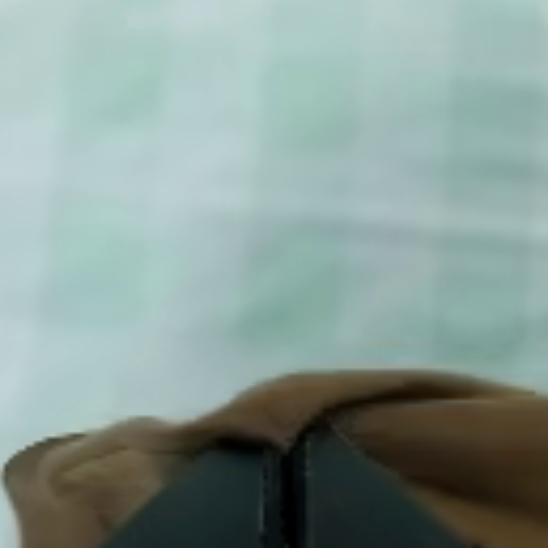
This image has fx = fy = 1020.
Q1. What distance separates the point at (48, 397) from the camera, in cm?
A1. 39.8

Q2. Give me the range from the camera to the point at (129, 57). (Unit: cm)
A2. 42.0

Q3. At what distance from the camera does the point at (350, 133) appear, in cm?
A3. 42.5

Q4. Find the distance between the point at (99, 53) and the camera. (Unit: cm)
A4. 41.8

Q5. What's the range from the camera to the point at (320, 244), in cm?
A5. 41.7

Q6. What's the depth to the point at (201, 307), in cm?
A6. 40.9

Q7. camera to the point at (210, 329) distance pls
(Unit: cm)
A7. 40.8

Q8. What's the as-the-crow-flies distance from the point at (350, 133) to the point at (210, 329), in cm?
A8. 10.0

